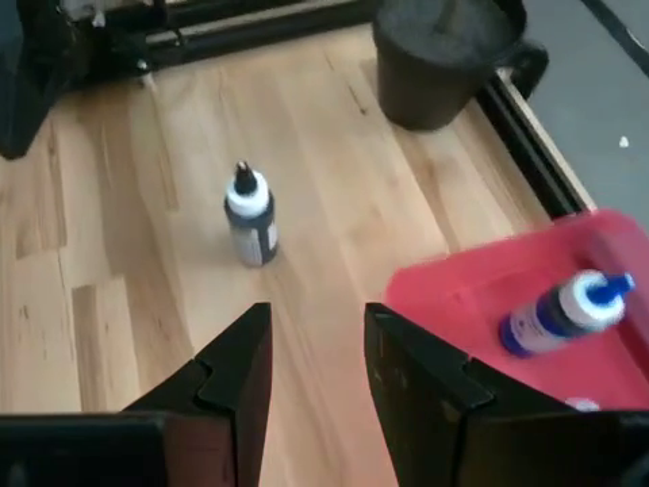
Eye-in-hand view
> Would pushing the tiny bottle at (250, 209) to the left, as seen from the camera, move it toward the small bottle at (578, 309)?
no
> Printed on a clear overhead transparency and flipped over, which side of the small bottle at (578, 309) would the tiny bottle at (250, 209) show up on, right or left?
right
